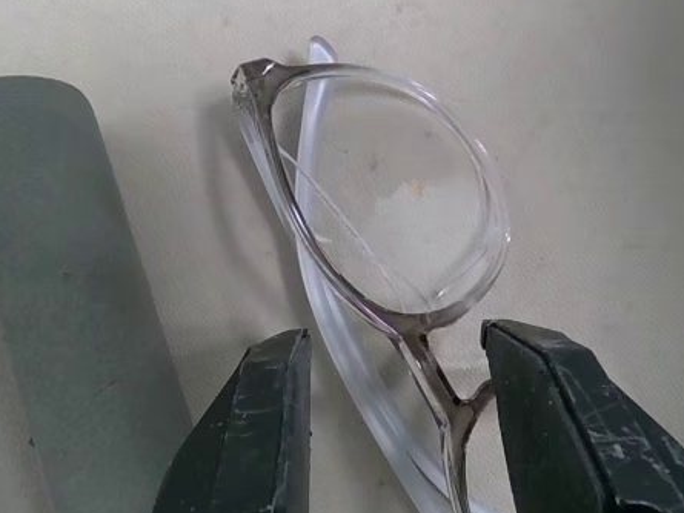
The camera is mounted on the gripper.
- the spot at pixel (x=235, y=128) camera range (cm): 12.3
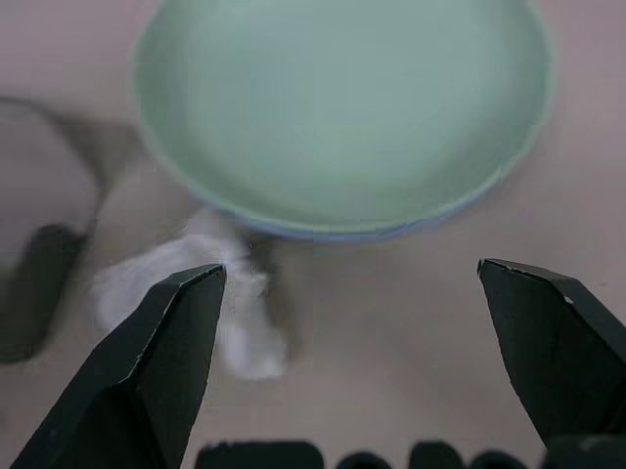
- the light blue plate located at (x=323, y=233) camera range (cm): 14.2
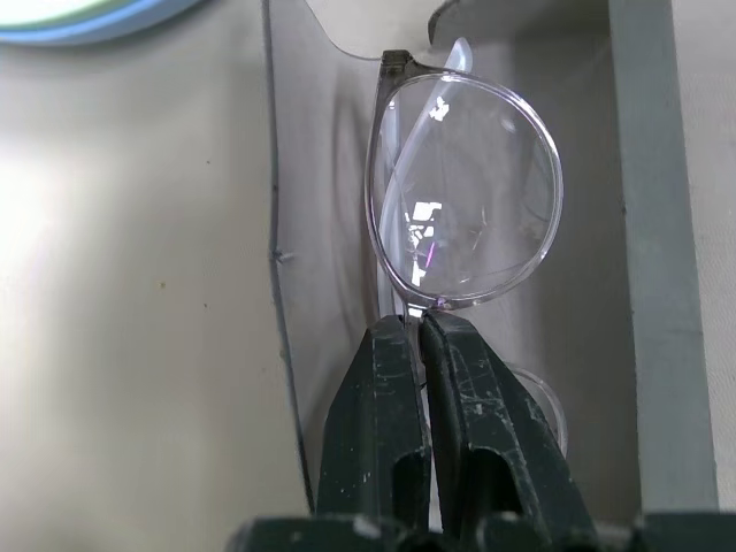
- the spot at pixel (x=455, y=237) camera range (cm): 11.9
